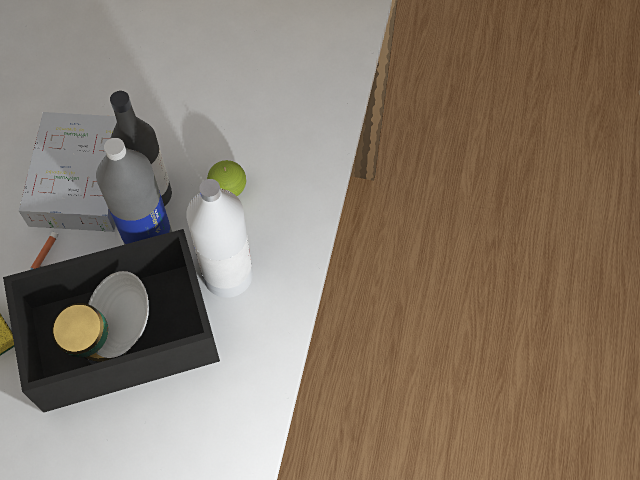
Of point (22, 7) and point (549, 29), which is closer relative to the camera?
point (22, 7)

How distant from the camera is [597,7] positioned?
281.2 cm

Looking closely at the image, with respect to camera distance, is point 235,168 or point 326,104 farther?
point 326,104

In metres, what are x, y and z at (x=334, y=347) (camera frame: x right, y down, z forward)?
(0.038, 0.281, 2.297)

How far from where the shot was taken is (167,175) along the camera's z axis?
1.588m

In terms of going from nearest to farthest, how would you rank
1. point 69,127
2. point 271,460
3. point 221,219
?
point 221,219
point 271,460
point 69,127

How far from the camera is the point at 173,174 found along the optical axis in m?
1.650

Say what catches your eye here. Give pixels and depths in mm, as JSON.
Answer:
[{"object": "bowl", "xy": [121, 311], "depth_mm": 1465}, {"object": "bottle", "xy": [131, 193], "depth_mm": 1361}]

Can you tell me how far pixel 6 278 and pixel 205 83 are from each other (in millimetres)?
567

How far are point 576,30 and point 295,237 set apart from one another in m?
1.595

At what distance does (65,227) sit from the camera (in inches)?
62.66

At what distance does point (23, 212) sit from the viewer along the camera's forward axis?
154.8 centimetres

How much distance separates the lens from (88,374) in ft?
4.462

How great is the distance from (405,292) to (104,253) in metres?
1.100

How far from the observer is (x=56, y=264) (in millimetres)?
1434

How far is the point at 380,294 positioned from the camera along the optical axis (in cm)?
236.5

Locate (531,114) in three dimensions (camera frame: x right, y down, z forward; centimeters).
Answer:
(63.3, -37.6, 262.7)

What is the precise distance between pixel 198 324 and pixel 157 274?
4.82 inches
